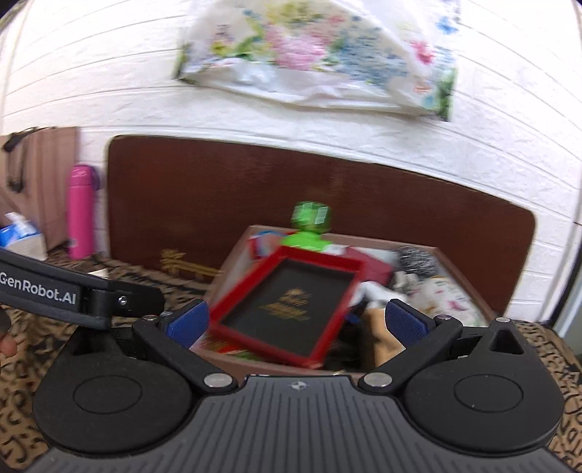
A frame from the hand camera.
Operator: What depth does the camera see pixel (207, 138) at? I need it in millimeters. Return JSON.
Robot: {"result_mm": 415}
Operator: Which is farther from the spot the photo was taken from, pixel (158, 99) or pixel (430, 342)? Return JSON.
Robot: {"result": "pixel (158, 99)"}
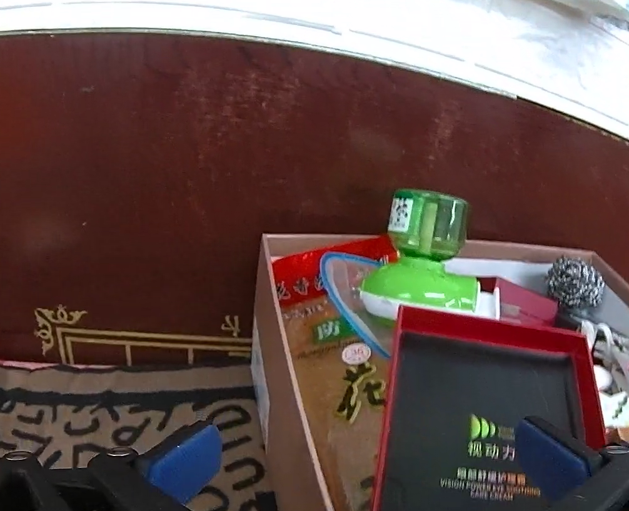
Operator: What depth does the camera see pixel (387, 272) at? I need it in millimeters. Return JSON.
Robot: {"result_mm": 259}
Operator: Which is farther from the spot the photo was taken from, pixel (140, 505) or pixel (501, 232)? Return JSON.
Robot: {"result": "pixel (501, 232)"}
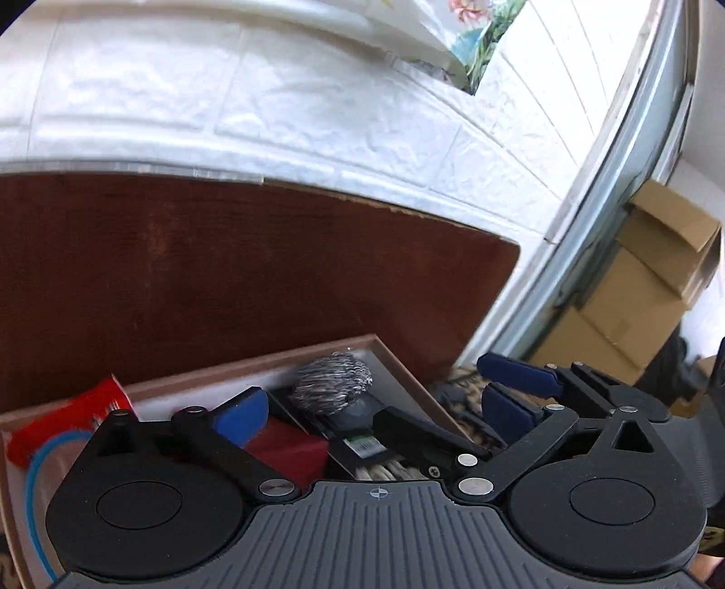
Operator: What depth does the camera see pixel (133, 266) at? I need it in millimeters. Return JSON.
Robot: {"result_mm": 133}
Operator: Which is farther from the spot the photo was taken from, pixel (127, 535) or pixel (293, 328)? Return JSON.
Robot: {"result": "pixel (293, 328)"}
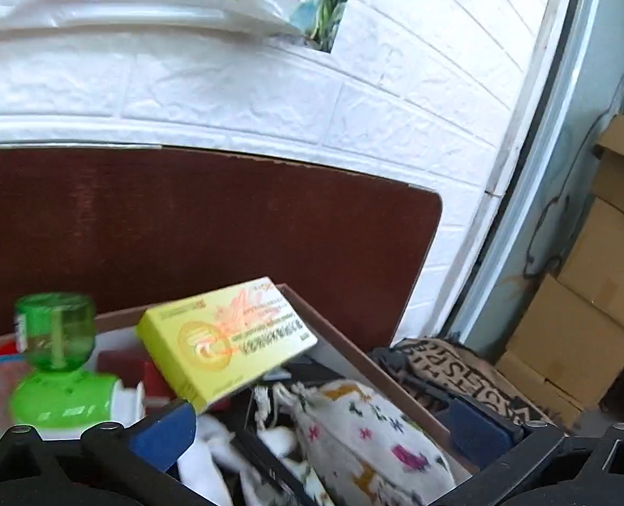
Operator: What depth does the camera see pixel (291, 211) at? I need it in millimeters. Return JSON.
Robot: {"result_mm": 347}
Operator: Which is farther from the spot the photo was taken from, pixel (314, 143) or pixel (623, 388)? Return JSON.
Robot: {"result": "pixel (623, 388)"}
